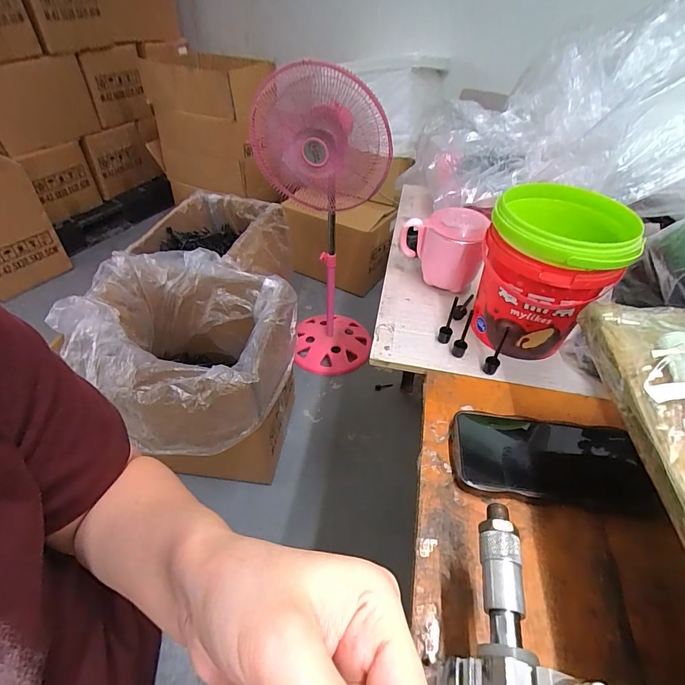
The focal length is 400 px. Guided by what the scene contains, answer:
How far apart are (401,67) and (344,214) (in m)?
0.496

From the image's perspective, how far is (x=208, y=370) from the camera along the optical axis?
0.747 metres

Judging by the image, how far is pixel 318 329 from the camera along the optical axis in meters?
1.459

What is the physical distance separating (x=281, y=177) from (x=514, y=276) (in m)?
0.818

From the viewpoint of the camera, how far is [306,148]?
2.992ft

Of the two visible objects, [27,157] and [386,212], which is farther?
[27,157]

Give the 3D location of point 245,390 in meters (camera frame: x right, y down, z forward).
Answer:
(-0.186, 0.092, 0.762)

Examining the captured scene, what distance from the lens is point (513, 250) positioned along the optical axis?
37.7 centimetres

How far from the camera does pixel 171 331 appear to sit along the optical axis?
1.085 m

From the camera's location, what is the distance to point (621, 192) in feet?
1.457

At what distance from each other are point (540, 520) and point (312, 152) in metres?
0.862

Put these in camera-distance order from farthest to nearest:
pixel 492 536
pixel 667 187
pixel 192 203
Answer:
pixel 192 203 → pixel 667 187 → pixel 492 536

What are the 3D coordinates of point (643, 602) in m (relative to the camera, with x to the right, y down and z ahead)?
(0.212, 0.183, 0.280)

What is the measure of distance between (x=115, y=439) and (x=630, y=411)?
345 mm

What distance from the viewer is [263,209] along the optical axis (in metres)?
1.259

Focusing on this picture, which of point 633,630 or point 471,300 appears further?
point 471,300

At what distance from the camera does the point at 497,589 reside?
22.1 centimetres

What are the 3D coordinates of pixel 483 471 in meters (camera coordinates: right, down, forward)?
(0.121, 0.111, 0.342)

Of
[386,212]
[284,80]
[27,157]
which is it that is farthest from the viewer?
[27,157]

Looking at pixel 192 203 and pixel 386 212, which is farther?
pixel 386 212

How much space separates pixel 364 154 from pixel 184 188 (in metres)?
1.269

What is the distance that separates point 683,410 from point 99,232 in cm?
237.8

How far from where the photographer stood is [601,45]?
1.761ft
